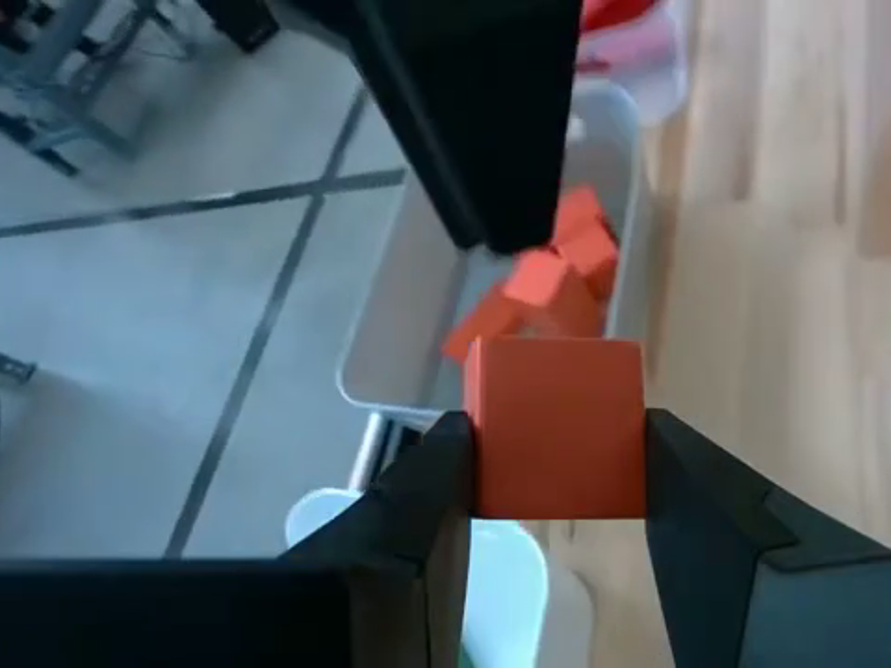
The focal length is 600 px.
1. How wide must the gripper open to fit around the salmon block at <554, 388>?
About 1.1 inches.
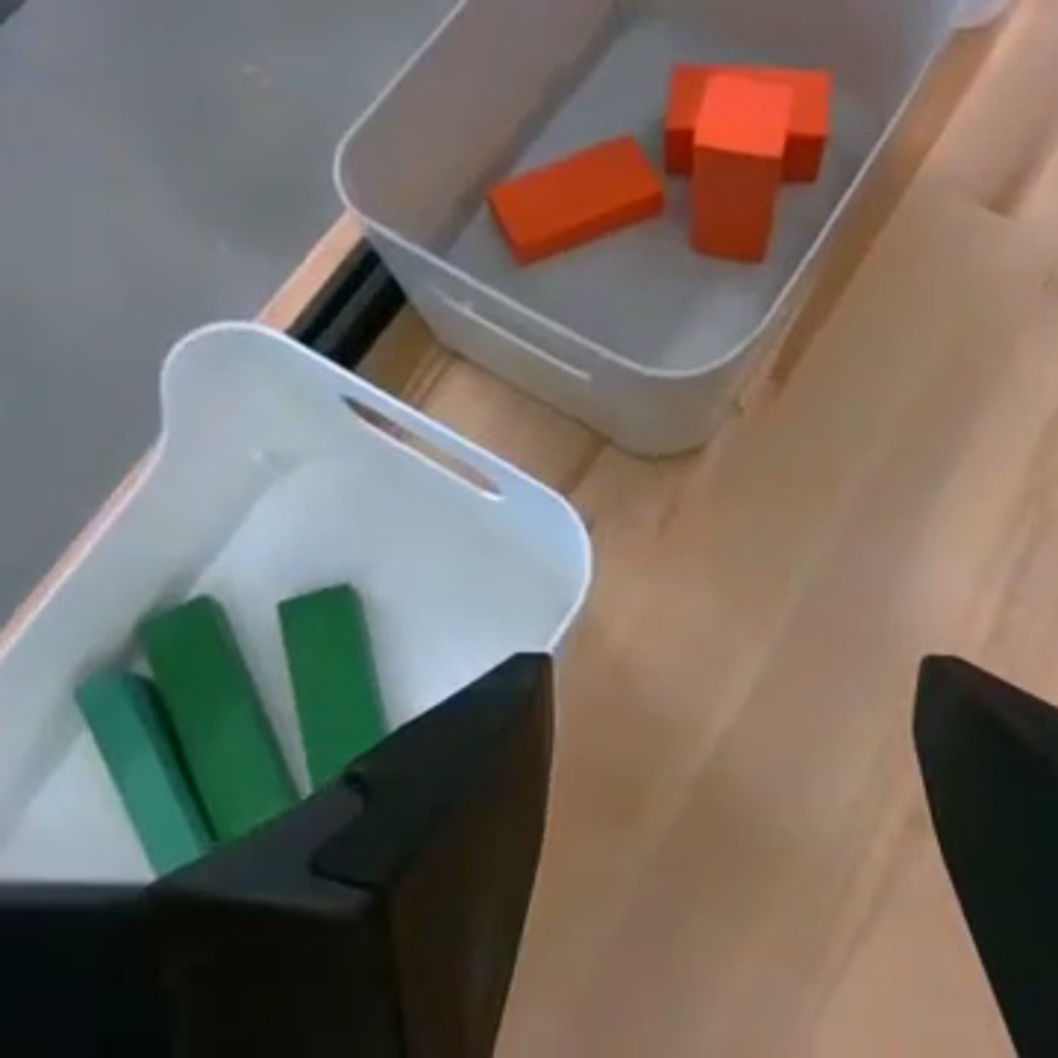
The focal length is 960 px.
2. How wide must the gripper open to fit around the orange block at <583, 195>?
About 1.2 inches.
